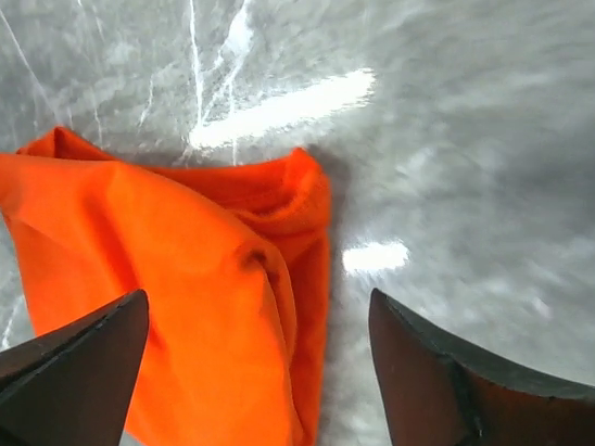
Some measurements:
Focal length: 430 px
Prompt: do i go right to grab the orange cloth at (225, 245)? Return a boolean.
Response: False

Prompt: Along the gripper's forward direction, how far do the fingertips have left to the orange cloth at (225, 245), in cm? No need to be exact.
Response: 3 cm.

